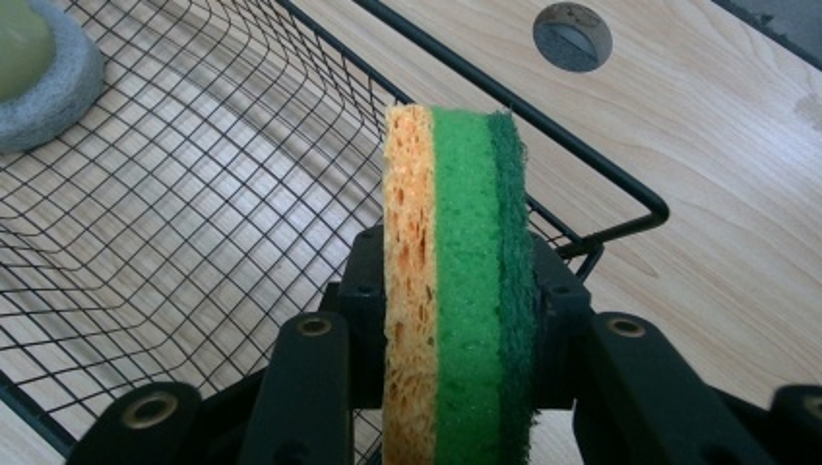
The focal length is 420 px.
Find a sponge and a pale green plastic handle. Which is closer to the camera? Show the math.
Sponge: pixel (460, 326), depth ≈ 7.0 cm
Pale green plastic handle: pixel (26, 41), depth ≈ 18.9 cm
Depths: 7.0 < 18.9
Answer: sponge
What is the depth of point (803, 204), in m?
0.240
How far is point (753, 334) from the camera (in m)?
0.219
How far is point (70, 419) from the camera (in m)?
0.182
